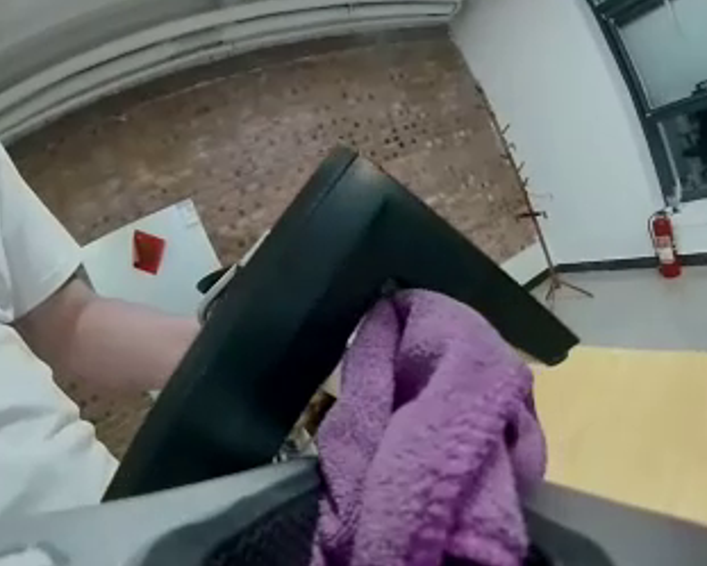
How far is pixel (121,32) from where the picture was taken? Report lengths in meters. Leave out the unit. -> 1.6
Do you have the purple cloth in sight? Reply YES or NO. -> YES
Work out which of pixel (139,180) and pixel (574,146) is closer to the camera. -> pixel (139,180)
